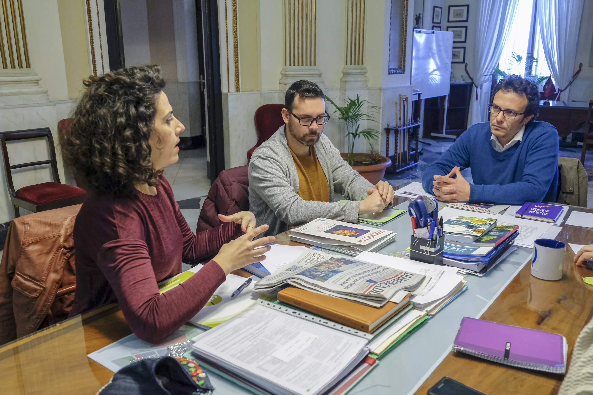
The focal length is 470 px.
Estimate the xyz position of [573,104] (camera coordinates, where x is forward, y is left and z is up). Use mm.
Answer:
(6035, -3551, 1191)

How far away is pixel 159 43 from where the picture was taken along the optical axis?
22.2 feet

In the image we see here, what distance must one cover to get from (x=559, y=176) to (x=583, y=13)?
6.82m

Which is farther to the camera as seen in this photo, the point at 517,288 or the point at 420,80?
the point at 420,80

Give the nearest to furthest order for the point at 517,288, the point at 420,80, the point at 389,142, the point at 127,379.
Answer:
the point at 127,379 → the point at 517,288 → the point at 389,142 → the point at 420,80

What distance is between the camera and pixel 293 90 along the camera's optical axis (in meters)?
2.17

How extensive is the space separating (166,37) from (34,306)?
20.1 feet

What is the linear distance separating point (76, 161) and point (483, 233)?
1.24 m

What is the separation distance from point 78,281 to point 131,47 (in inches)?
235

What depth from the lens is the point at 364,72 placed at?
17.0 feet

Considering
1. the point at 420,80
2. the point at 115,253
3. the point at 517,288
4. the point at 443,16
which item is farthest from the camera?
the point at 443,16

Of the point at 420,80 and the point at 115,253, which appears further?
the point at 420,80

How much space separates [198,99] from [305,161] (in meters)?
5.31

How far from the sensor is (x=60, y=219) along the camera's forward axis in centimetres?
140

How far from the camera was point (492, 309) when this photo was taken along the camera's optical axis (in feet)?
3.79

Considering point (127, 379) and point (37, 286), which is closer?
point (127, 379)

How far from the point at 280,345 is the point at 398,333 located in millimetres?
265

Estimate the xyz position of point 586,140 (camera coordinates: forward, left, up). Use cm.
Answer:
(554, -341, 67)

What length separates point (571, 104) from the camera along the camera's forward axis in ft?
19.7

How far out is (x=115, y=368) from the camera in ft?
3.04

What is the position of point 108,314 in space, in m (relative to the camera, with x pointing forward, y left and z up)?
(1.15, 0.46, -0.28)

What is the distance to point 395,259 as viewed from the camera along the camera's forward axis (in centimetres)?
142

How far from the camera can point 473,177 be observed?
2.50 metres
